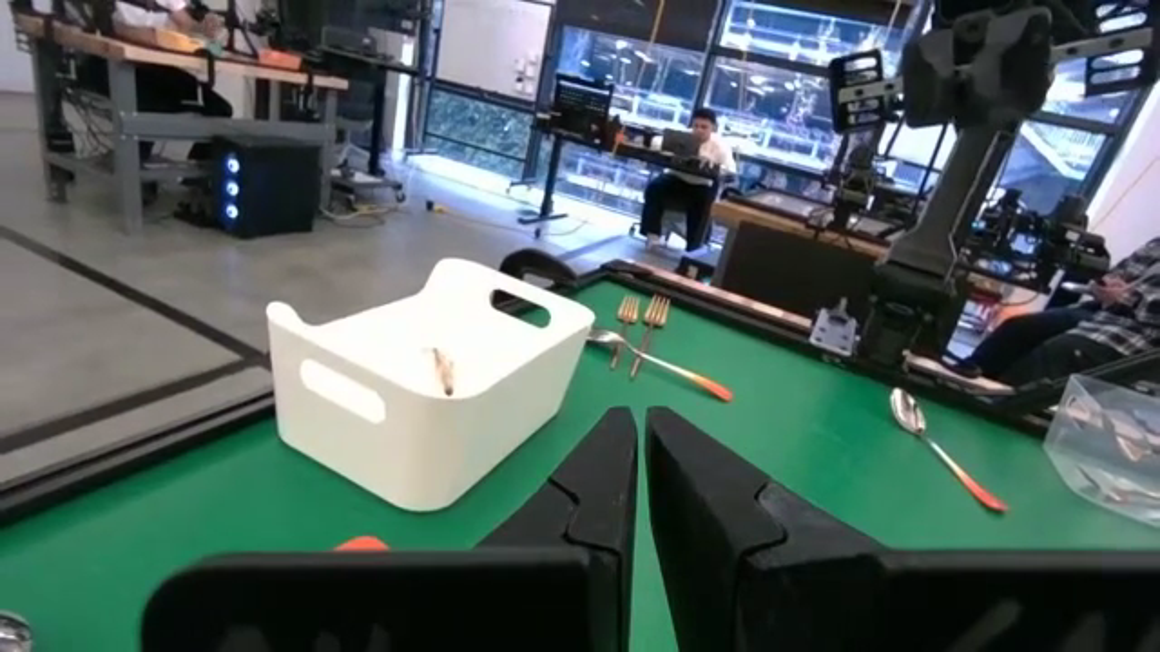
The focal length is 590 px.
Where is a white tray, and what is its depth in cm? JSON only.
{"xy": [426, 390], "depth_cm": 28.9}
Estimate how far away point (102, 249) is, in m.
2.593
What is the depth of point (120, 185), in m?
2.803
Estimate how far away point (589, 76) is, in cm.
487.9
